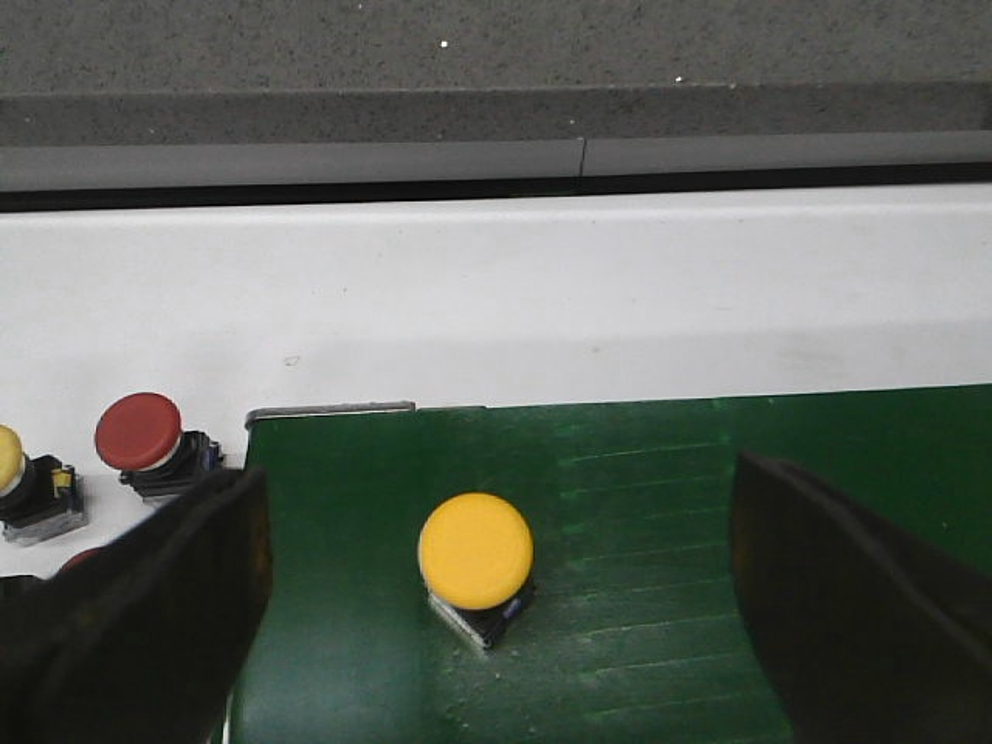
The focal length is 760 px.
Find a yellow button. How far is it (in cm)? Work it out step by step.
Pixel: (476, 543)
Edges: (475, 493), (475, 608)
Span in the image = 608 − 493 = 115 px
Physical span ≈ 4.0 cm
Depth = focal length × physical span ÷ span in the image = 760 × 4.0 ÷ 115 = 26.4 cm
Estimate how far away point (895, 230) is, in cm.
48.8
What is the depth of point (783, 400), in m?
0.353
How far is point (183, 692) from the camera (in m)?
0.082
